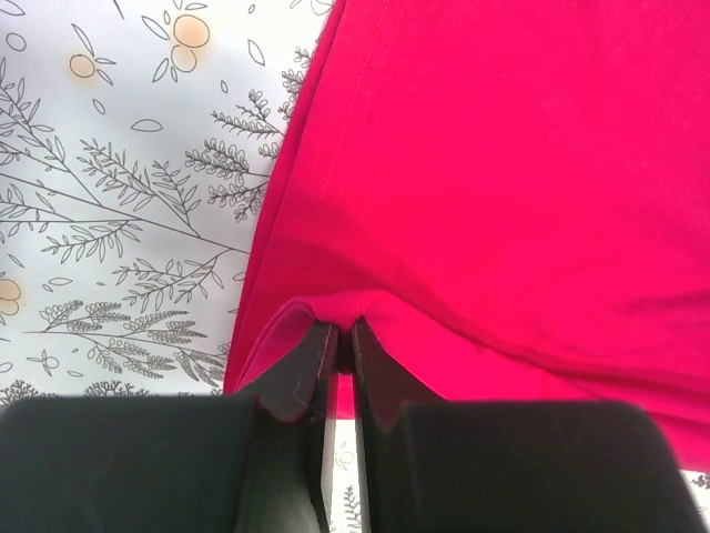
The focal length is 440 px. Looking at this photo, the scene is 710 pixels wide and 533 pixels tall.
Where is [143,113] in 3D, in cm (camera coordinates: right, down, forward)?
(-7.8, -6.0, 16.6)

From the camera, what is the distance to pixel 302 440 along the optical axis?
66 mm

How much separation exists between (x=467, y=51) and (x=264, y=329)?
0.142m

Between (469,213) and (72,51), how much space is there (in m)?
0.169

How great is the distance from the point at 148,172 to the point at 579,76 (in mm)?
183

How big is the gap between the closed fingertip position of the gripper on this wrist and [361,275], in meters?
0.051

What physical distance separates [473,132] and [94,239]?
0.539 feet

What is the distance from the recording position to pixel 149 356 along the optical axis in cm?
19.7

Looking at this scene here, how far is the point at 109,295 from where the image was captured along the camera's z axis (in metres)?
0.186

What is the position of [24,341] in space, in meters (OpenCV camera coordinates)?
(-0.141, 0.031, 0.188)

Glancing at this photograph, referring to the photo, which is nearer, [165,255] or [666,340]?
[165,255]

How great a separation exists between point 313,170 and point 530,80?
98 millimetres

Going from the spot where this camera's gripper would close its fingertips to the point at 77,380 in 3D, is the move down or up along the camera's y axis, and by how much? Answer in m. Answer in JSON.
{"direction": "down", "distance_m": 0.032}

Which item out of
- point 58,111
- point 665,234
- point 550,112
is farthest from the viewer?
point 665,234

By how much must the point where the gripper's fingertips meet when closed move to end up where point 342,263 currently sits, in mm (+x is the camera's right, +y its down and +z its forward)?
(0, -21, 45)

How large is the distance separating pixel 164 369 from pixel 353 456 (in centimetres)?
10.5

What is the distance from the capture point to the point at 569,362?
221 mm

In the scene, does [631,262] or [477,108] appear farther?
[631,262]

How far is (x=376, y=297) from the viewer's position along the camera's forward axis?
0.650 feet

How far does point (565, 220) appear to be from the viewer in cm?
19.9

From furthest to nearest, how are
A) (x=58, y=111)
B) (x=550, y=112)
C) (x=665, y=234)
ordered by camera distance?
(x=665, y=234), (x=550, y=112), (x=58, y=111)

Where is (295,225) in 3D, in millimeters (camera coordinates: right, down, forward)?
(-22, -19, 187)

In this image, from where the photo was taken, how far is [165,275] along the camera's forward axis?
0.187 metres

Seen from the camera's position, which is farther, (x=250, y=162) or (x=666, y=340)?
(x=666, y=340)

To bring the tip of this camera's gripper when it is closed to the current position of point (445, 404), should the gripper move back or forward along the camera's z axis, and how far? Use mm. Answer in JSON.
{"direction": "back", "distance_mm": 115}

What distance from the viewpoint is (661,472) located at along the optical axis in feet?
0.098

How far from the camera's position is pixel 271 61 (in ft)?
0.544
